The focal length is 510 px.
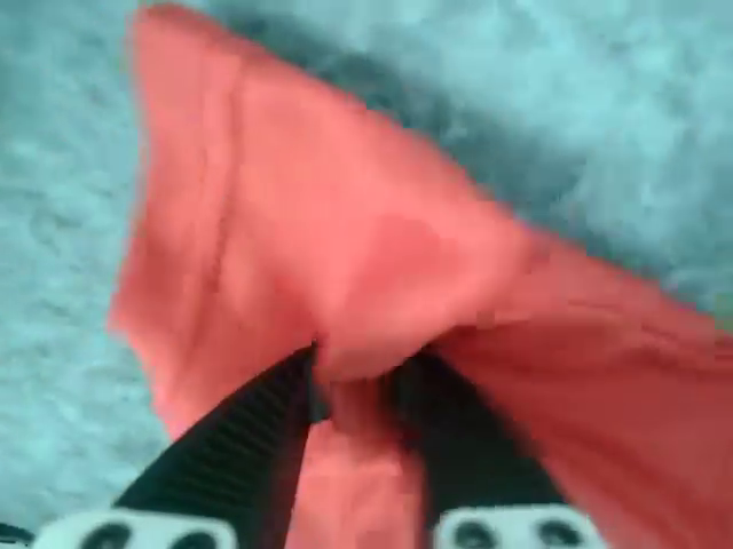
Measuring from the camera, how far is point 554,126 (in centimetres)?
8.2

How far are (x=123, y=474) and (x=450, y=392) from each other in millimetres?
122

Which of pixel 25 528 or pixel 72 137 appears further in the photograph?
pixel 25 528

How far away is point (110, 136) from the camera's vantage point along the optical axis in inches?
3.66

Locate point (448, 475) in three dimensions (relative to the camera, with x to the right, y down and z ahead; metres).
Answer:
(0.012, 0.034, 0.087)

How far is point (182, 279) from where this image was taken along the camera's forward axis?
11.0 centimetres

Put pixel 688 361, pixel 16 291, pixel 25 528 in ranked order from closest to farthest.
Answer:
1. pixel 688 361
2. pixel 16 291
3. pixel 25 528

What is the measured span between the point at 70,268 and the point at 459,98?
9.1 cm

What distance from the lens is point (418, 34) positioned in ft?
0.251

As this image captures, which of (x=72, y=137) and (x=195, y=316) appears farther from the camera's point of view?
(x=195, y=316)

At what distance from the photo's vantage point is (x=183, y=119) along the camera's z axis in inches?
3.57

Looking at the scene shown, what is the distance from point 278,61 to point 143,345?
0.073 meters

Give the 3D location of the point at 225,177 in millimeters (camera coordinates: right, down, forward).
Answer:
(-28, -18, 96)

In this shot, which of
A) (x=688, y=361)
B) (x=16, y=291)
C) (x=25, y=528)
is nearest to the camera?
(x=688, y=361)

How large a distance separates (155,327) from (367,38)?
3.07 inches

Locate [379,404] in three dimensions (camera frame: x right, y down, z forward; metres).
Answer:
(0.001, 0.030, 0.119)

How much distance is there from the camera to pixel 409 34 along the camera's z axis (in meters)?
0.077

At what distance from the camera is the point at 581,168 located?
8.5 centimetres

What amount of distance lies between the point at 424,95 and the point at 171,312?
7.2 cm

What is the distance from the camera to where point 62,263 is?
114 mm

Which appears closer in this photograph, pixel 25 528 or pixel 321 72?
pixel 321 72

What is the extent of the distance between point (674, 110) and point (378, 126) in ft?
0.147

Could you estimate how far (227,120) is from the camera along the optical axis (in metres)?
0.088
